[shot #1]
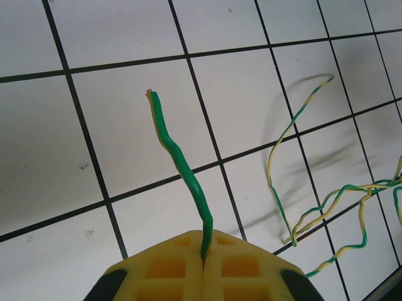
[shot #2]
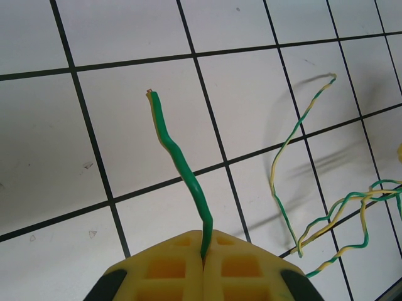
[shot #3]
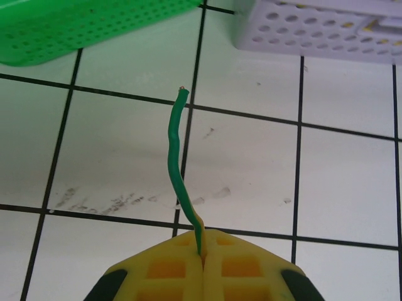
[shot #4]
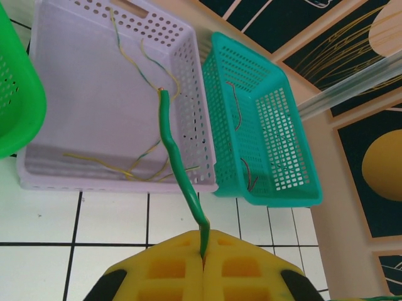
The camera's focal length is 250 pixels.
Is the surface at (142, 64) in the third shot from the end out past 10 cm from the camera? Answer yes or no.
Yes.
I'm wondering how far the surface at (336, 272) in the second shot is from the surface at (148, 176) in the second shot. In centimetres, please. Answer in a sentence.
Measured in 3D, the distance from the surface at (148, 176) in the second shot to the surface at (336, 272) in the second shot is 22.2 cm.
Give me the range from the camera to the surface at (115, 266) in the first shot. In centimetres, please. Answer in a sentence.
From where the picture was taken, the surface at (115, 266) in the first shot is about 6.7 cm away.
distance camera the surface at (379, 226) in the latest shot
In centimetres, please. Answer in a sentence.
The distance from the camera to the surface at (379, 226) in the latest shot is 60.2 cm.
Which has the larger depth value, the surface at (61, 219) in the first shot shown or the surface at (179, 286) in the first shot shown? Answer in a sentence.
Comparing how far the surface at (61, 219) in the first shot shown and the surface at (179, 286) in the first shot shown are from the camera, the farther is the surface at (61, 219) in the first shot shown.
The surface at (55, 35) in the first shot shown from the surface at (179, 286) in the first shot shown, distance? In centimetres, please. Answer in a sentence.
Going straight from the surface at (55, 35) in the first shot shown to the surface at (179, 286) in the first shot shown covers 19.7 cm.
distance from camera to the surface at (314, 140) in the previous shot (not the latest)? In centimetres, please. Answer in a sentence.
The distance between the lens and the surface at (314, 140) in the previous shot (not the latest) is 22.4 cm.
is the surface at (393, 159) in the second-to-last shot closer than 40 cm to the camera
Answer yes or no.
Yes.
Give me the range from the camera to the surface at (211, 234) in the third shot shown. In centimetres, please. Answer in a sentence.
The surface at (211, 234) in the third shot shown lies at roughly 8.5 cm from the camera.
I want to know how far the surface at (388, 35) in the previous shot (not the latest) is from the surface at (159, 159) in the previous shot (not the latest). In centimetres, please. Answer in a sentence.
The surface at (388, 35) in the previous shot (not the latest) and the surface at (159, 159) in the previous shot (not the latest) sit about 20.7 cm from each other.
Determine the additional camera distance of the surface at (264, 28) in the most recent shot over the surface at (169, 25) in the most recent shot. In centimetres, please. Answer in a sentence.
The distance from the camera to the surface at (264, 28) in the most recent shot exceeds that to the surface at (169, 25) in the most recent shot by 7.2 cm.
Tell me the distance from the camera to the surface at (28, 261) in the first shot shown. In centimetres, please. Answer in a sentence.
The camera sees the surface at (28, 261) in the first shot shown at a depth of 15.8 cm.
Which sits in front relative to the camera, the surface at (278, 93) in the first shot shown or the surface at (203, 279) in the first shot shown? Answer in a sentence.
From the camera's viewpoint, the closer of the surface at (278, 93) in the first shot shown and the surface at (203, 279) in the first shot shown is the surface at (203, 279) in the first shot shown.
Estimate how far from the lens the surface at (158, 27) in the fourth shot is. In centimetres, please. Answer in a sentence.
Judging by eye, the surface at (158, 27) in the fourth shot is 47.3 cm from the camera.
